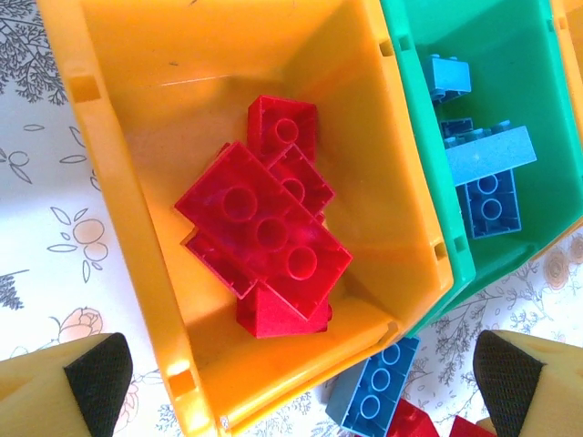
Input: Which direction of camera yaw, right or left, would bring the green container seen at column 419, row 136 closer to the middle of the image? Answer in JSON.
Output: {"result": "right"}
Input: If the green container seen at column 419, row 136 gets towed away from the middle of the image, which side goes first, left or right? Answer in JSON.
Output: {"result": "right"}
